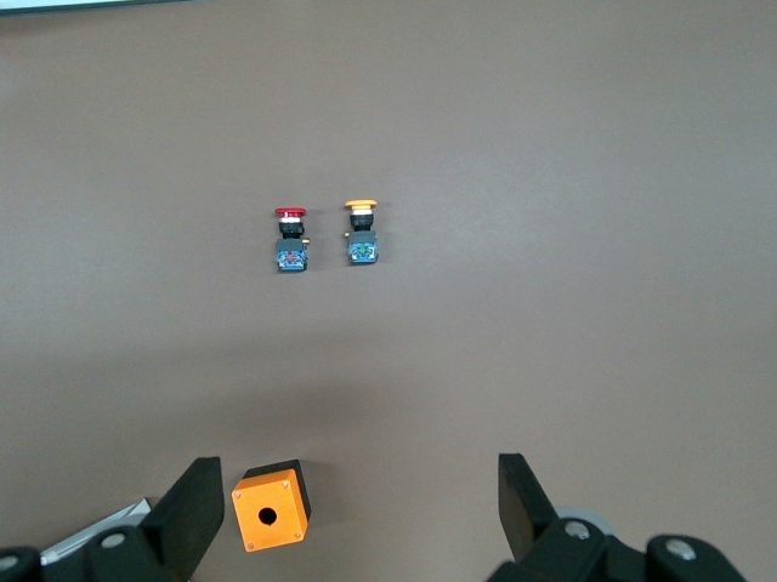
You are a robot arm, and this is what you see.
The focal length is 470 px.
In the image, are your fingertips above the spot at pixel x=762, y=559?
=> yes
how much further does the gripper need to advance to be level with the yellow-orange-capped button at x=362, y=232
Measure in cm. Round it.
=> 43cm
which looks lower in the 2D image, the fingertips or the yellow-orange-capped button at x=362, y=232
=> the fingertips
